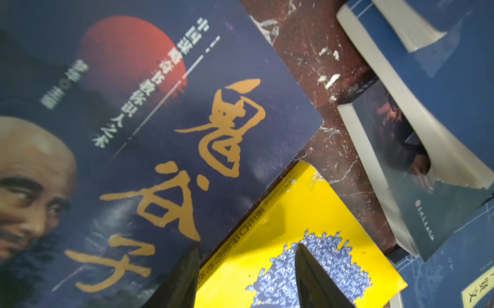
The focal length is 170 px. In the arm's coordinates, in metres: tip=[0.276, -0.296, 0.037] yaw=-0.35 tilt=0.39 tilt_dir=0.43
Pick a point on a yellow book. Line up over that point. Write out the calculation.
Yellow book: at (281, 213)
Spot straight below the gripper: (242, 239)
Gap right in the image ≈ 0.024 m
Gap up in the image ≈ 0.013 m
Image right, in the arm's axes = (cos(yaw), sin(yaw)) = (cos(-0.35), sin(-0.35)) = (0.939, -0.343)
Image up, in the arm's axes = (-sin(yaw), cos(yaw)) = (0.343, 0.939)
Move = gap right × image right + gap up × image up = 0.024 × (0.939, -0.343) + 0.013 × (0.343, 0.939) = (0.027, 0.004) m
Target = tip + move = (0.276, -0.296) + (0.027, 0.004) = (0.303, -0.292) m
Distance to move = √(0.027² + 0.004²) = 0.027 m
Already lined up (within 0.02 m)? 0.027 ≥ 0.02, so no
